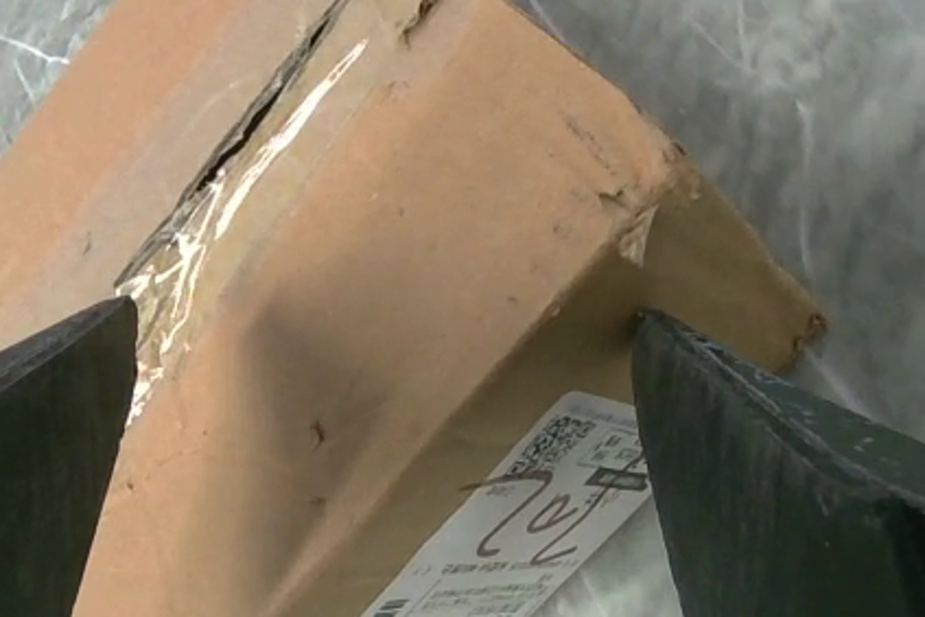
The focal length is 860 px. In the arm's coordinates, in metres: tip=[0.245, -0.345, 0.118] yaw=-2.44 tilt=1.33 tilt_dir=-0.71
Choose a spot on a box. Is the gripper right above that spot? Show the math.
Box: at (388, 224)
Going straight down, the gripper lands at: (383, 326)
Gap right in the picture ≈ 0.007 m
Gap up in the picture ≈ 0.015 m
Picture right, in the arm's axes = (cos(yaw), sin(yaw)) = (cos(-2.44), sin(-2.44)) = (-0.764, -0.645)
Picture up, in the arm's axes = (-sin(yaw), cos(yaw)) = (0.645, -0.764)
Move = gap right * picture right + gap up * picture up = 0.007 * (-0.764, -0.645) + 0.015 * (0.645, -0.764) = (0.004, -0.016) m
Target = tip + move = (0.245, -0.345) + (0.004, -0.016) = (0.249, -0.361) m
Distance to move = sqrt(0.004^2 + (-0.016)^2) = 0.016 m
Lined up (within 0.02 m)? 0.016 < 0.02, so yes
